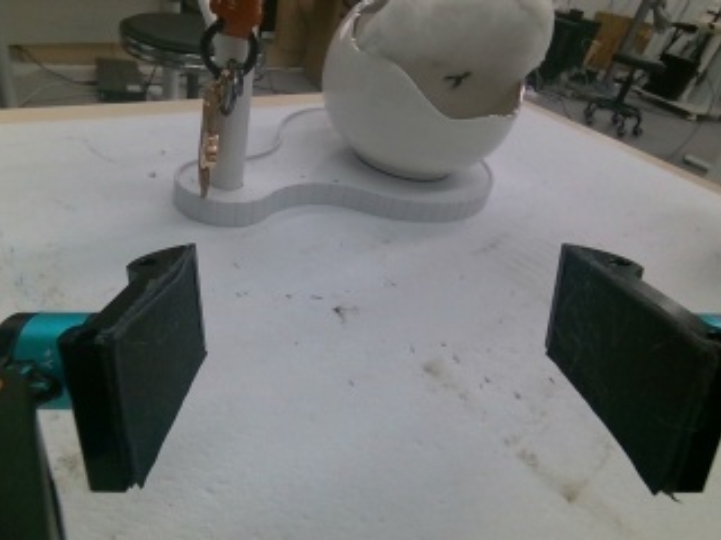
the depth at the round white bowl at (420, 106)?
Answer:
The depth is 28.9 cm.
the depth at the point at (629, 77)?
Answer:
The depth is 312.2 cm.
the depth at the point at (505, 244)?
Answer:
The depth is 33.5 cm.
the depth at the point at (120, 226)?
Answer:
The depth is 25.2 cm.
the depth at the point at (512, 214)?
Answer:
The depth is 37.5 cm.
